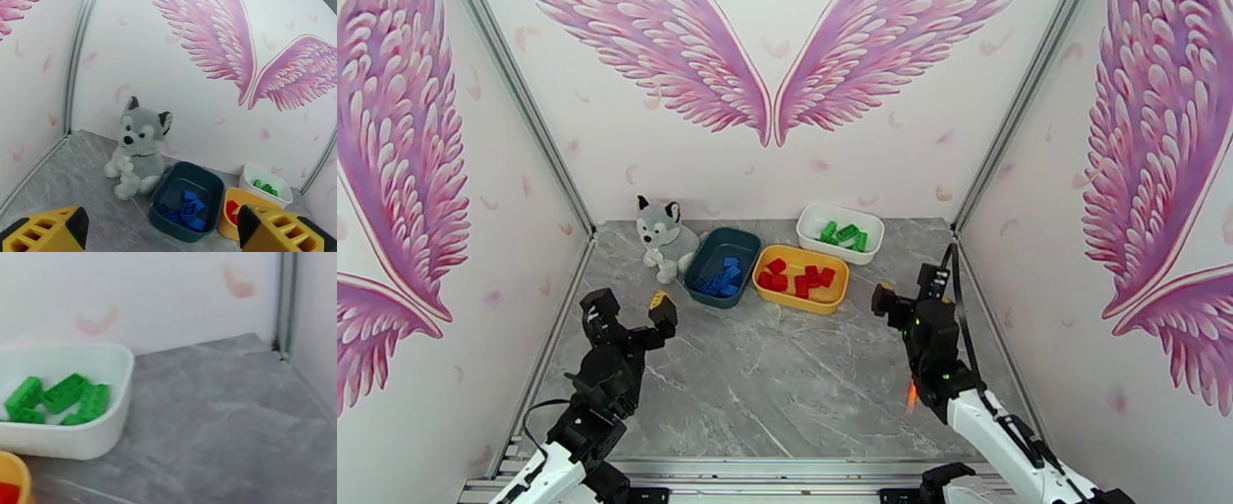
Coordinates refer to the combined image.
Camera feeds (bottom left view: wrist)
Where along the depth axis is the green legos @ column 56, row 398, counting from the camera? The camera sees the green legos @ column 56, row 398 at a depth of 46.1 centimetres.
